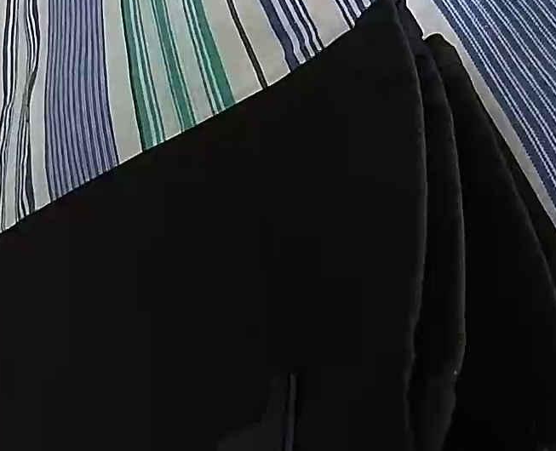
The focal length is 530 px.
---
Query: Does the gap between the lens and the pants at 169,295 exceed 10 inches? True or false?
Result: False
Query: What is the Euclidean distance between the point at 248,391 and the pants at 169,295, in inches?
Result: 1.6 inches
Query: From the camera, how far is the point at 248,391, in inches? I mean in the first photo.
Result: 5.0 inches
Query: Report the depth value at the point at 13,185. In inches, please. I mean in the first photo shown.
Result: 10.2 inches
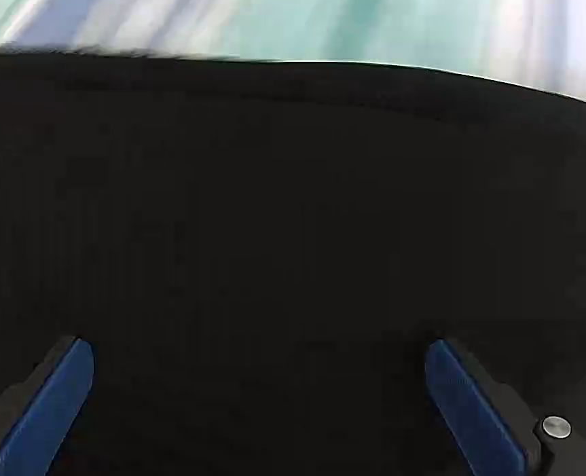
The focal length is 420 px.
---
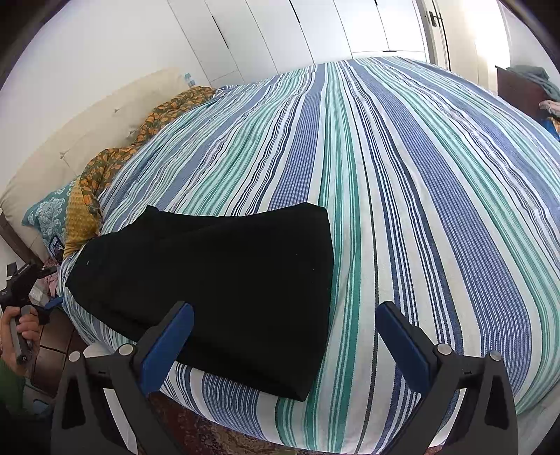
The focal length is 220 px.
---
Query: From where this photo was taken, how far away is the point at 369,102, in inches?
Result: 15.8 inches
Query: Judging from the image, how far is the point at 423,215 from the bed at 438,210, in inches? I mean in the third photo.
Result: 0.8 inches
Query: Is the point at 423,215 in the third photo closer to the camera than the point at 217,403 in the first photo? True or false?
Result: False
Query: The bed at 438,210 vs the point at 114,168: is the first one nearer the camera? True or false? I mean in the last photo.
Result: True
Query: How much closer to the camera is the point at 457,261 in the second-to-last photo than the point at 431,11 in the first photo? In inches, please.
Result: 1.9 inches
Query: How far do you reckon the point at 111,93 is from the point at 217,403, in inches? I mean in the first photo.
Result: 6.2 inches
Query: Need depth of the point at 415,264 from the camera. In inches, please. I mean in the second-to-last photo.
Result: 4.2 inches
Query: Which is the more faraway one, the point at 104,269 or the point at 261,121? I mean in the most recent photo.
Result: The point at 261,121
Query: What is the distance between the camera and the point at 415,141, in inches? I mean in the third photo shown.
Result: 10.5 inches
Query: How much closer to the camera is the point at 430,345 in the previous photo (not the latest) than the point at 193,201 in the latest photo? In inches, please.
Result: 10.7 inches
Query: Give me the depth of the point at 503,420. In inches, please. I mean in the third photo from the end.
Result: 3.7 inches
